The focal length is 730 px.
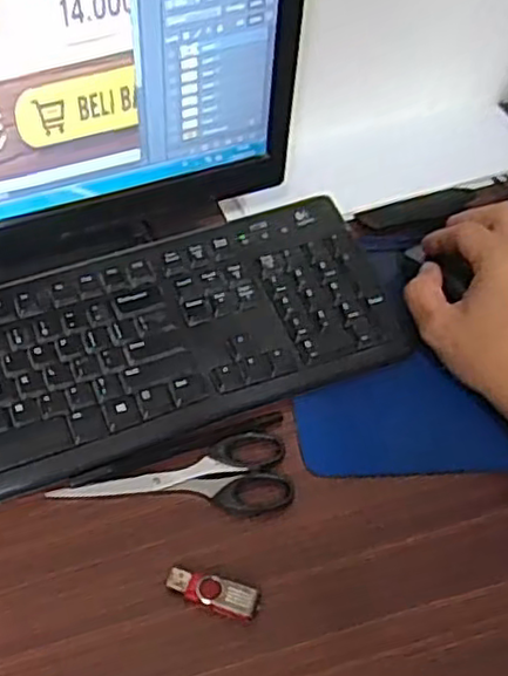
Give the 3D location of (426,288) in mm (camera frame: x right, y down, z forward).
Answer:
(114, -27, 536)

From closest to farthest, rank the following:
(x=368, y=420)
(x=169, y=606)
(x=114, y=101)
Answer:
(x=169, y=606), (x=114, y=101), (x=368, y=420)

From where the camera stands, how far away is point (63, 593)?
0.41 meters

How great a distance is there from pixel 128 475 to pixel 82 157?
0.20 meters

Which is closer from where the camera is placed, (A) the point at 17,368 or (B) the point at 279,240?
(A) the point at 17,368

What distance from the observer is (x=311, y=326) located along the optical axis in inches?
20.75

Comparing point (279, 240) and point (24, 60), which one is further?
point (279, 240)

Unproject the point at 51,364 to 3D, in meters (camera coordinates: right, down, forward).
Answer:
(-0.136, 0.020, 0.483)

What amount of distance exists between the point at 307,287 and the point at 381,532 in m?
0.18

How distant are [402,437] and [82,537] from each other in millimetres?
222

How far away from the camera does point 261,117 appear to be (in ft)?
1.64

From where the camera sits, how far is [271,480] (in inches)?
18.19

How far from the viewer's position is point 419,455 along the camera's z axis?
49.4 cm

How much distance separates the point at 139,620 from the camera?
15.82 inches

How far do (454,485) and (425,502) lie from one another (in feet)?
0.08

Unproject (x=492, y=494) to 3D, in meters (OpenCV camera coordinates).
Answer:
(0.149, 0.104, 0.479)

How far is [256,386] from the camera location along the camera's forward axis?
0.50 m

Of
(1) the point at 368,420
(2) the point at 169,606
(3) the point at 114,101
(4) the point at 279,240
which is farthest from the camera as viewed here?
(4) the point at 279,240

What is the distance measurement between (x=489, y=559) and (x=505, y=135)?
41.4 centimetres

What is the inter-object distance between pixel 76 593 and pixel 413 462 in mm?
234

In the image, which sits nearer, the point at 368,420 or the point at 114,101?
the point at 114,101

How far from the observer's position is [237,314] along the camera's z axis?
0.53 meters

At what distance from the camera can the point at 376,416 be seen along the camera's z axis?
1.662ft
